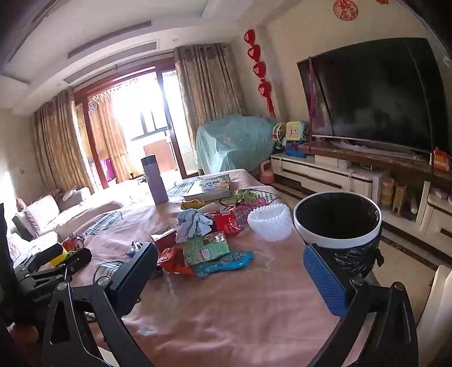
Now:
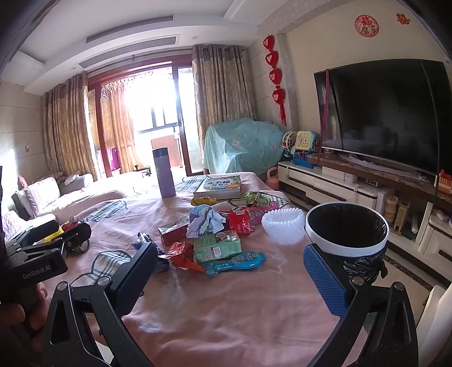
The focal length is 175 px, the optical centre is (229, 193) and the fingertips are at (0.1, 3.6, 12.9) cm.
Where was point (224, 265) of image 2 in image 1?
[213, 266]
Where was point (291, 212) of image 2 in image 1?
[275, 208]
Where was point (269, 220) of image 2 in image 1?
[254, 218]
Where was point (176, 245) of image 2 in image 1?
[167, 251]
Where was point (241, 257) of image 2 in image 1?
[229, 257]
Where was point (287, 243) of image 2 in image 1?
[275, 239]
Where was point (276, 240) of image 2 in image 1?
[264, 237]
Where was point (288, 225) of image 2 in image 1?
[273, 222]
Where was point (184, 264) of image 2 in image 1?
[174, 269]
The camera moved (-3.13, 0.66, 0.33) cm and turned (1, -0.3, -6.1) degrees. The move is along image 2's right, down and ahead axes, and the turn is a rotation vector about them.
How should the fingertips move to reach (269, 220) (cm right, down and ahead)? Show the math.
In image 1: (254, 218)
Lens distortion: small
With the camera's turn undone = (254, 218) rotated by (-1, 0.3, 6.1) degrees = (252, 224)
Shift in x = 252 - 269 = -17 px
Pixels from centre = 252 - 229 = 23 px
Depth = (focal length * move right - pixels from centre * move ahead) / shift = (175 * (-3.13) - 23 * 0.33) / (-17) = (-547.75 - 7.59) / (-17) = -555.34 / (-17) = 32.7 cm
Right of the camera: about 7.7 cm
Down from the camera: about 5.1 cm
From the fingertips = (right, down, depth) - fingertips = (7.7, 5.1, 32.7) - (0.1, 3.6, 12.9) = (7.6, 1.5, 19.8) cm
Between the fingers? no
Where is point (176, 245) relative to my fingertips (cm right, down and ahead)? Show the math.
In image 1: (167, 251)
Lens distortion: too large to triangulate
Depth by eye: about 29.5 cm
Right of the camera: about -9.6 cm
Down from the camera: about 9.3 cm
From the fingertips = (right, down, depth) - fingertips = (-9.6, 9.3, 29.5) - (0.1, 3.6, 12.9) = (-9.7, 5.7, 16.6) cm
Between the fingers? no
